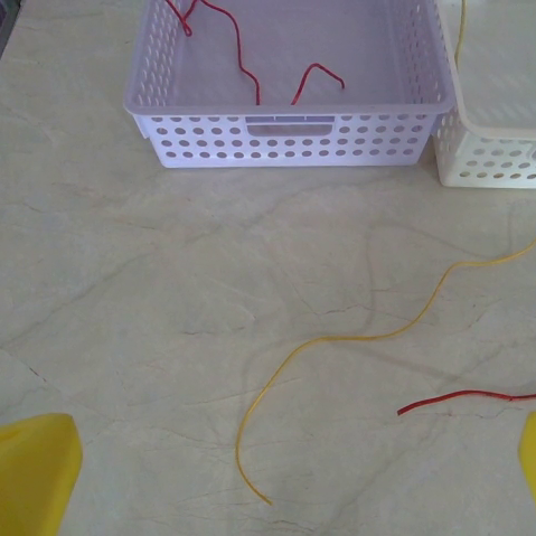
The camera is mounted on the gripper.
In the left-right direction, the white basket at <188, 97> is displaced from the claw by 10.8 cm to the left.
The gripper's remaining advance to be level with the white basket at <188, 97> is 40.4 cm.
